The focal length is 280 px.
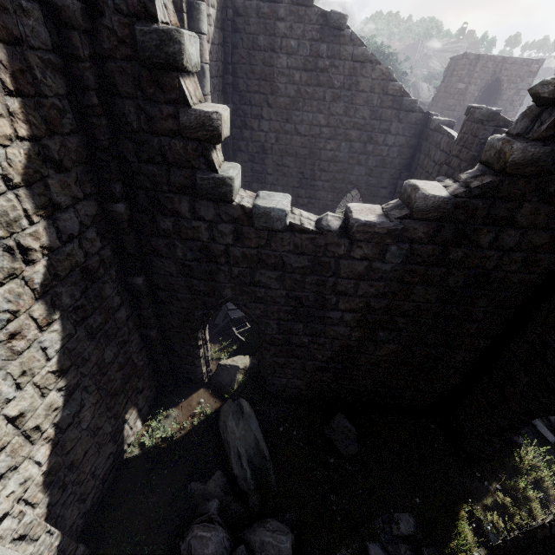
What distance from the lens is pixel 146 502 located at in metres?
6.15

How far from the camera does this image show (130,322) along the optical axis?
20.9ft

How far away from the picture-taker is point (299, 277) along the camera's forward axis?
595 centimetres

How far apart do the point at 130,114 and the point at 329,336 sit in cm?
602

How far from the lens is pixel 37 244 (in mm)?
3740

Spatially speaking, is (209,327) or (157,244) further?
(209,327)

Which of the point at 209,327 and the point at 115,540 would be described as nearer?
the point at 115,540

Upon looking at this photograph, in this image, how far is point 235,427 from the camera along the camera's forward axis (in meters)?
7.05

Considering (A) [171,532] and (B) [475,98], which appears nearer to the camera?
(A) [171,532]

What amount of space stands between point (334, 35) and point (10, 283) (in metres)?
13.0

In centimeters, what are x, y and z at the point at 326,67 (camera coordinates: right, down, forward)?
(198, -849, 1120)

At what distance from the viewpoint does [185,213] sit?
5.31 metres

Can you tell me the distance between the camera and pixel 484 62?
76.5ft

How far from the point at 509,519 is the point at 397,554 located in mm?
2969

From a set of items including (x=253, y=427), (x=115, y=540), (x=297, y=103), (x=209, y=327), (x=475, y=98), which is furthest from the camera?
(x=475, y=98)

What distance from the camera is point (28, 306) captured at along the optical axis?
3.70m

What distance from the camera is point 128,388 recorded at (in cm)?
662

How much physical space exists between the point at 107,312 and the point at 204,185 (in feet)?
10.3

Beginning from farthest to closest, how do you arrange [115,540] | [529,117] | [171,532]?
[171,532], [115,540], [529,117]

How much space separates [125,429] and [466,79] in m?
33.8

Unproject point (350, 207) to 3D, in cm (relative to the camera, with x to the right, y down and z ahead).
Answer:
(146, -139, 551)

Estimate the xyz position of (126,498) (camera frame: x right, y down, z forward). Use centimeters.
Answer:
(-323, 471, 592)

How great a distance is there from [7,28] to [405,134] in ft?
43.5
